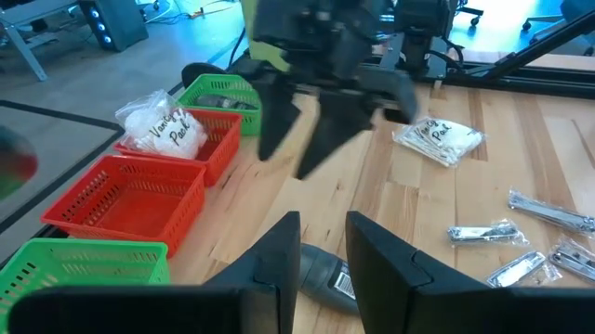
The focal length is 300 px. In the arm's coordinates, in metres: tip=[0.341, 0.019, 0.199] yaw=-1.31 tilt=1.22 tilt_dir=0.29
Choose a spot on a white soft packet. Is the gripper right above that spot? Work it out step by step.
White soft packet: pixel (442, 139)
Spot straight below the gripper: below the picture
Error right in the picture: about 0.185 m
Error up in the picture: about 0.290 m
Picture right, in the arm's axes = (cos(yaw), sin(yaw)) = (cos(-1.31), sin(-1.31)) = (0.258, -0.966)
Picture up, in the arm's axes = (-sin(yaw), cos(yaw)) = (0.966, 0.258)
Move = error right * picture right + error up * picture up = 0.185 * (0.258, -0.966) + 0.290 * (0.966, 0.258) = (0.328, -0.104) m
Target = tip + move = (0.341, 0.019) + (0.328, -0.104) = (0.669, -0.085) m
Distance to move = sqrt(0.328^2 + (-0.104)^2) = 0.344 m
Lined up (within 0.02 m)? 0.344 >= 0.02, so no
